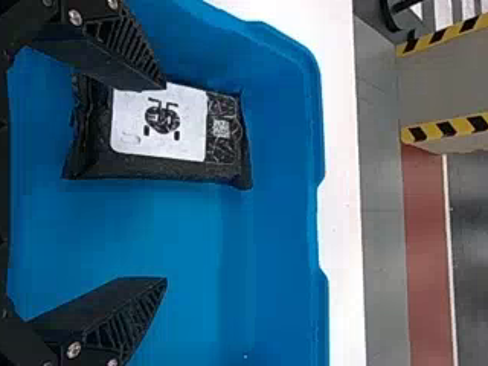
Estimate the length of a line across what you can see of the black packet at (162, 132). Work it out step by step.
Real size: about 13.7 cm
Edge pixels: (73, 127), (245, 137)
Size in the image = sqrt((245 - 73)^2 + (137 - 127)^2) = 172 px
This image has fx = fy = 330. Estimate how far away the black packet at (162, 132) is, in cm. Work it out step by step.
Distance = focal length * real size / size in the image = 330 * 13.7 / 172 = 26.3 cm
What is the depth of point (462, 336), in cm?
300.9
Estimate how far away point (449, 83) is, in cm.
212.1
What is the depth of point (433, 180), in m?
2.79
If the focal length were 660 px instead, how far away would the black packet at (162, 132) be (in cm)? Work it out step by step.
Distance = focal length * real size / size in the image = 660 * 13.7 / 172 = 52.6 cm
